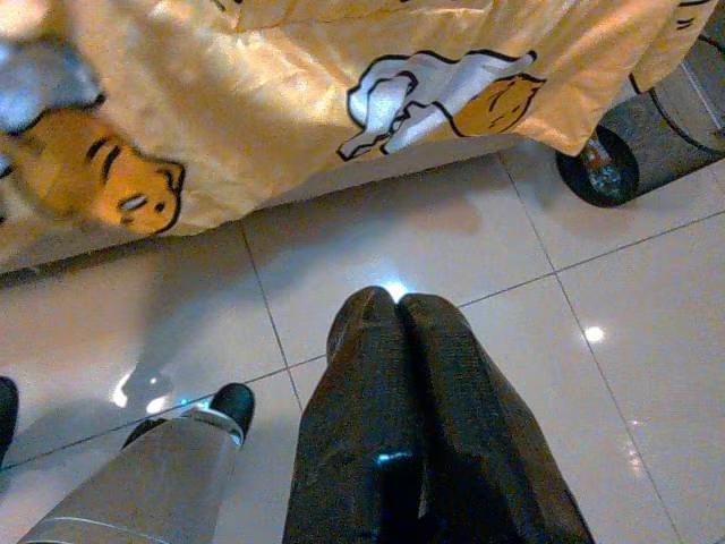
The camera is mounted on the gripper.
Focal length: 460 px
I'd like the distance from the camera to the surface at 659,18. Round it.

54 cm

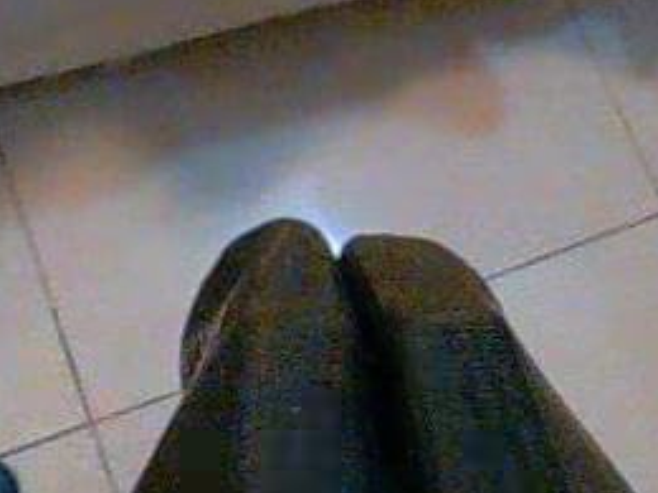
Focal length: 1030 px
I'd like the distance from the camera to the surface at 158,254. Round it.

80 cm

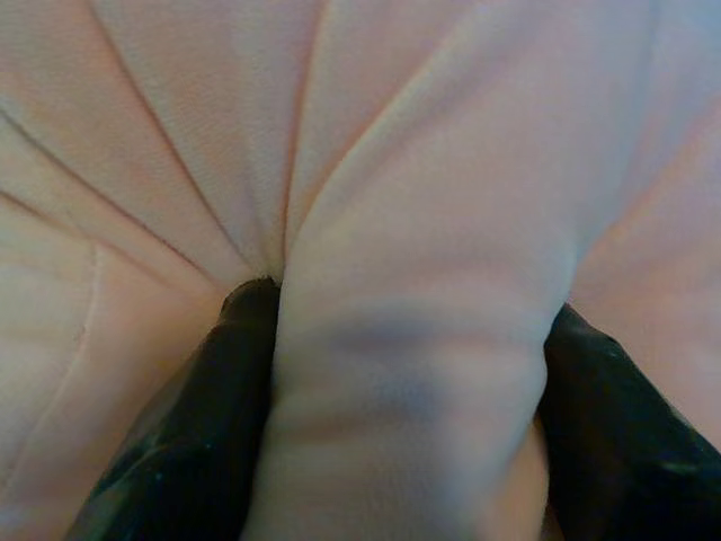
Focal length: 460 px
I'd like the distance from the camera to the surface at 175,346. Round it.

9 cm

